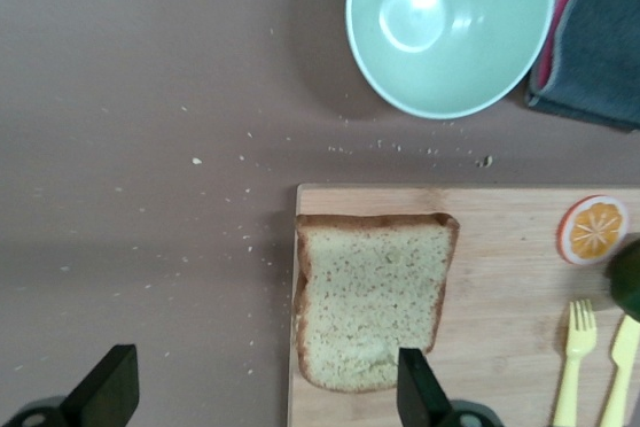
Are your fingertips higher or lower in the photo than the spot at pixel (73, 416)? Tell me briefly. In the photo, the fingertips appear higher than the spot at pixel (73, 416).
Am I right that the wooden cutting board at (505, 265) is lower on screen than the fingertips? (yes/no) No.
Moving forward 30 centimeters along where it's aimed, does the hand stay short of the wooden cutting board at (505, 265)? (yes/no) no
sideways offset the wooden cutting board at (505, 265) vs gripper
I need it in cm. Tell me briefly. I'd say 17.2 centimeters to the right.
